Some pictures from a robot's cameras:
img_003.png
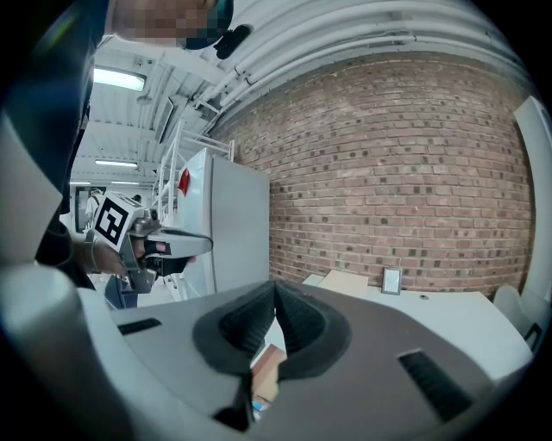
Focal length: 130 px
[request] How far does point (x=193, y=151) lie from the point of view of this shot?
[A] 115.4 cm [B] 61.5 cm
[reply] [A] 115.4 cm
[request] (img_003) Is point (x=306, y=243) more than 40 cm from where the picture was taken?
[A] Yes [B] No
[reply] [A] Yes
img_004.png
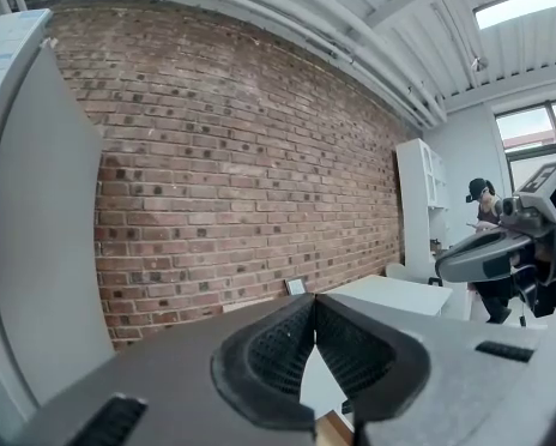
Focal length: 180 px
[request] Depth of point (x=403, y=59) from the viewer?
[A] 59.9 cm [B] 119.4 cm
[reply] [B] 119.4 cm
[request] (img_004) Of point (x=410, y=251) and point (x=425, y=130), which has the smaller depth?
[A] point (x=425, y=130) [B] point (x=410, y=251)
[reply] [B] point (x=410, y=251)
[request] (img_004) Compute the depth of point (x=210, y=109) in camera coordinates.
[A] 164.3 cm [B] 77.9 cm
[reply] [B] 77.9 cm
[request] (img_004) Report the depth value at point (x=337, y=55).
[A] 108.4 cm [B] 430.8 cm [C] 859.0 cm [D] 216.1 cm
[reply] [A] 108.4 cm
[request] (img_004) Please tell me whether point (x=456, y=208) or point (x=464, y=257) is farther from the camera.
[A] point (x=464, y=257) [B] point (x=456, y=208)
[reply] [B] point (x=456, y=208)
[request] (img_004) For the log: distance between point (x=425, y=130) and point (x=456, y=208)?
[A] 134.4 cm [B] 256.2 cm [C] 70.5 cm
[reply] [A] 134.4 cm
